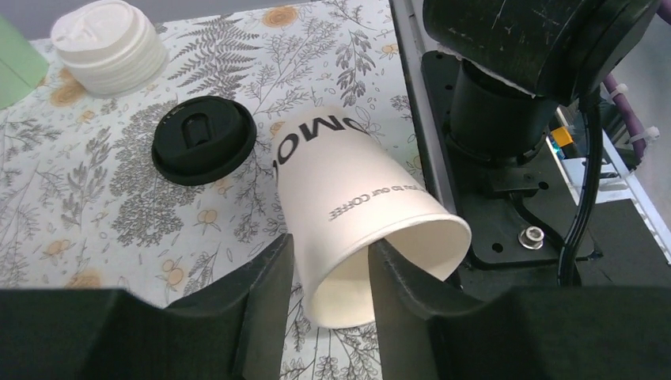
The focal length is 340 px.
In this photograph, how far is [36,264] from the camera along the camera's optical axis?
247 mm

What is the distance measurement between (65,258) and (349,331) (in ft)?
0.706

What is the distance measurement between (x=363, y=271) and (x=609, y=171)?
0.599ft

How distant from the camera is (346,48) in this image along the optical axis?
338 millimetres

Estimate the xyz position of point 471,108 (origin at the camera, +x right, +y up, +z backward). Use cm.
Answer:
(8.2, 5.2, -20.6)

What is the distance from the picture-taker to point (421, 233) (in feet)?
0.578

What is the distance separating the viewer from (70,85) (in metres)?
0.363

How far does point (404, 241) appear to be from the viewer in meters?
0.180

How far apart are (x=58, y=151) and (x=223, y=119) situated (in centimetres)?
16.8

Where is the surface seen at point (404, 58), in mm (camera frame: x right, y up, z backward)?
(65, 130, -325)

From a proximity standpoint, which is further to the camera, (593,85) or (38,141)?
(38,141)

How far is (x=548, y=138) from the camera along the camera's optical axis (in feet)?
0.847

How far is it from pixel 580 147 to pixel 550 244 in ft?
0.317

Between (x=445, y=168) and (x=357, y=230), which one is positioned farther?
(x=445, y=168)

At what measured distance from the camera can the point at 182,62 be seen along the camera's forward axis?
0.359 meters

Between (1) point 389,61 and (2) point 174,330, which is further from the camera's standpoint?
(1) point 389,61

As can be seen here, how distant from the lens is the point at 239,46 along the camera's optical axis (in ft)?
1.187
